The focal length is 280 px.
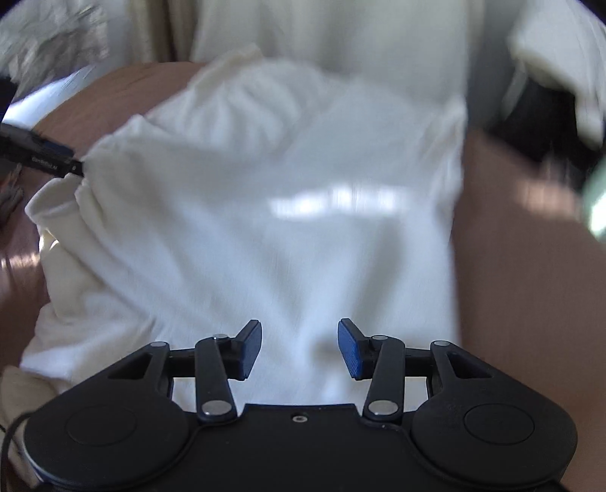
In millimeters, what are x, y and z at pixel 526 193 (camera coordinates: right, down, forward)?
(396, -117, 381)

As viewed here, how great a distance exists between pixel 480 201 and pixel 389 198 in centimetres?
19.4

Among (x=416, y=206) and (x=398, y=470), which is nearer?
(x=398, y=470)

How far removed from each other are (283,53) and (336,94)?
398mm

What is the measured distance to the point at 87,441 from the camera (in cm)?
3.7

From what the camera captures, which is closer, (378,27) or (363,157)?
(363,157)

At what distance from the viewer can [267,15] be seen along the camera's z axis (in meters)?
0.586

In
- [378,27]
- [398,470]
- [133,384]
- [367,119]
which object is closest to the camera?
[398,470]

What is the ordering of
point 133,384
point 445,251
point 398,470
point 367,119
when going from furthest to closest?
point 367,119 > point 445,251 > point 133,384 > point 398,470

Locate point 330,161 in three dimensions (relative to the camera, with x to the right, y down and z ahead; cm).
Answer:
(3.7, -11.8, 33.3)

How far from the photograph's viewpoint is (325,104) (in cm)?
40.4

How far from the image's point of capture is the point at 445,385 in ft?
0.206

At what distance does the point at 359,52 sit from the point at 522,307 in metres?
0.690

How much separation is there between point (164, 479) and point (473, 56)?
884 mm

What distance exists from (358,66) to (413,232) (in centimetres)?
60.5

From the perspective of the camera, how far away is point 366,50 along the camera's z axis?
59.0cm

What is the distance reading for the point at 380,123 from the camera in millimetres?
378

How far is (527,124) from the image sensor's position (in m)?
0.567

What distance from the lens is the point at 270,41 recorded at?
65.0 centimetres

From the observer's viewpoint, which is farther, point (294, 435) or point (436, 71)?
point (436, 71)

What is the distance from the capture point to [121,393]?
5.5 centimetres

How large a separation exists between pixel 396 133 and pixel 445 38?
44.3 cm

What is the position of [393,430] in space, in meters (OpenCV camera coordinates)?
(0.020, 0.036, 0.051)
